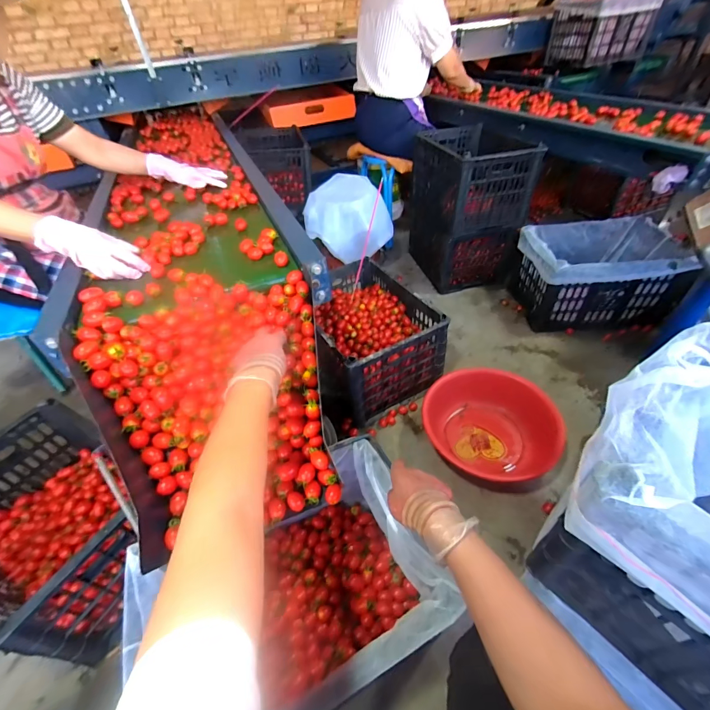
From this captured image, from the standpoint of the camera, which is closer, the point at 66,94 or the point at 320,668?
the point at 320,668

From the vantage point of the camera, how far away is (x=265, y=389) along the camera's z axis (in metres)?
0.441

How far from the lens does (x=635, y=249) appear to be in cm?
127.3

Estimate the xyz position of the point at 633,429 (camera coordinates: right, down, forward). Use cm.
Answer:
(30.1, 8.0, 36.7)

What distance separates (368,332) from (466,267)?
676 millimetres

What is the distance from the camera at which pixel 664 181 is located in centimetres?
95.2

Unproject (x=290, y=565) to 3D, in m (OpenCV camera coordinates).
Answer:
(-0.128, 0.422, 0.678)

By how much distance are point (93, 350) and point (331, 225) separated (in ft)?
3.744

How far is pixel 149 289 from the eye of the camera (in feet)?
2.059

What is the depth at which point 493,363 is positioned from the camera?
125.5 centimetres

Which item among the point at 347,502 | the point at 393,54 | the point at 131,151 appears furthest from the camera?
the point at 393,54

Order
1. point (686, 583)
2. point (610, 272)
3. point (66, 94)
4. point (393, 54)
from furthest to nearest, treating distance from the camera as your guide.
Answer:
point (66, 94), point (393, 54), point (610, 272), point (686, 583)

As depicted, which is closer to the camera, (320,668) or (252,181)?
(320,668)

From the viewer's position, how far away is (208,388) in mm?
594

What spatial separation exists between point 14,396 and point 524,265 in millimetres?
2091

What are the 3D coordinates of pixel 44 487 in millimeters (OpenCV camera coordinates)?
(-843, 360, 920)

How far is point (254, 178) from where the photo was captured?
102.8 centimetres

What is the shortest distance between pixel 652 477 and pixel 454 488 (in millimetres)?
632

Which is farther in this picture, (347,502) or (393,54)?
(393,54)

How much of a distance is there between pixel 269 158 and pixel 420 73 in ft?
2.439

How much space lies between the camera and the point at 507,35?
203.1 centimetres

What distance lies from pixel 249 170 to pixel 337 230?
0.501 meters

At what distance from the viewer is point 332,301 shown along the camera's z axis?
1.203 meters
